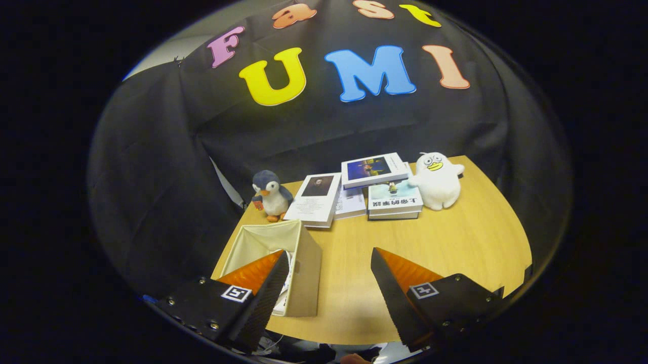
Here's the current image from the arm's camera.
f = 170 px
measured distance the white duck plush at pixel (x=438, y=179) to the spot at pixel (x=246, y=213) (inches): 33.4
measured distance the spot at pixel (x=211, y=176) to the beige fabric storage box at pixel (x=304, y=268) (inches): 39.8
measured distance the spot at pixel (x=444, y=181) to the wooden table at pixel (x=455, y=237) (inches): 7.9
